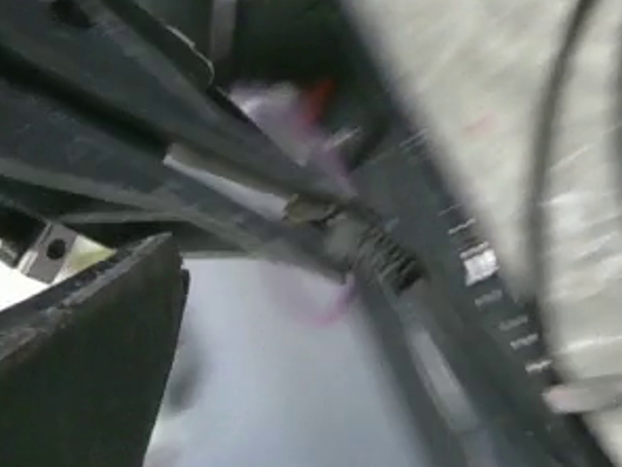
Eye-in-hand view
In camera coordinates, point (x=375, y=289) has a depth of 52 cm.
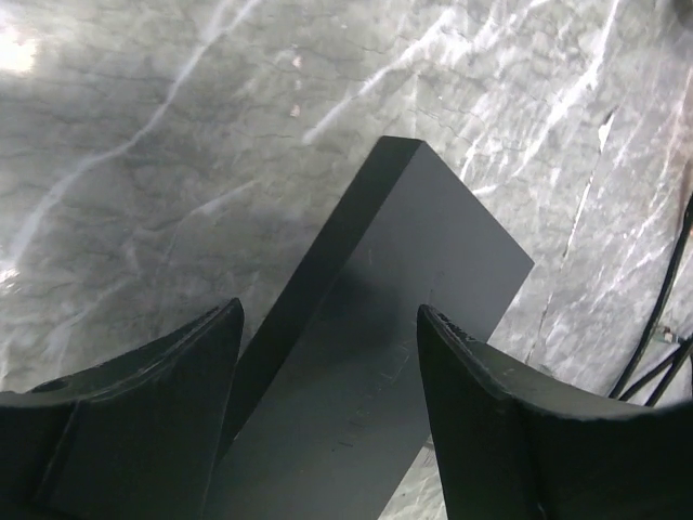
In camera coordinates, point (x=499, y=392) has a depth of 7 cm.
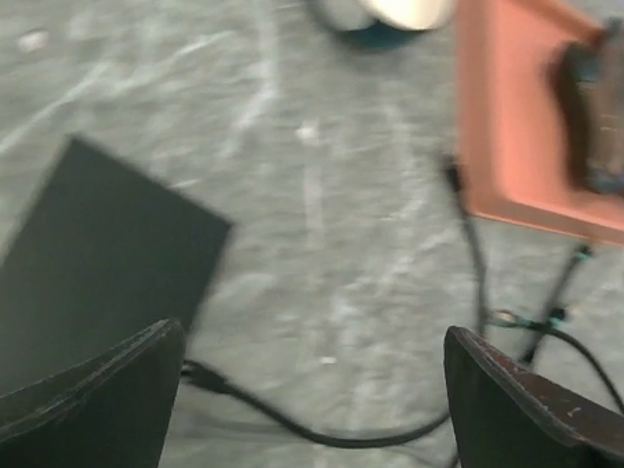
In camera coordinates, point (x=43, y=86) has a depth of 30 cm.
